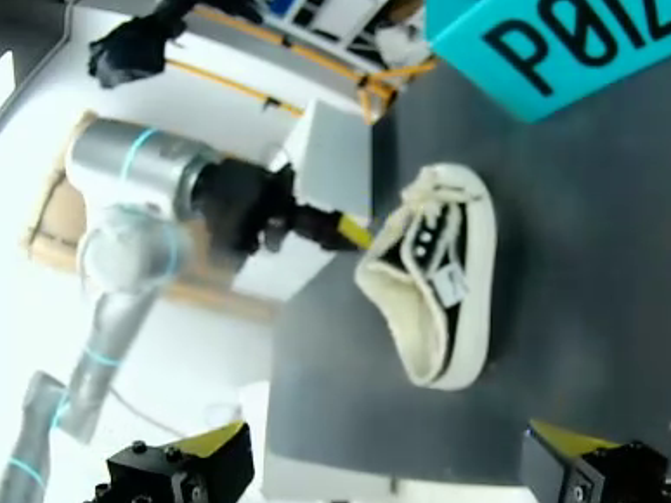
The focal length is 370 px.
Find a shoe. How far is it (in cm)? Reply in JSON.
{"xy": [436, 276], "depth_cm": 33.5}
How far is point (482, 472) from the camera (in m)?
0.31
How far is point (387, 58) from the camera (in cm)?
227.3
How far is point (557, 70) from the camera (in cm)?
28.1
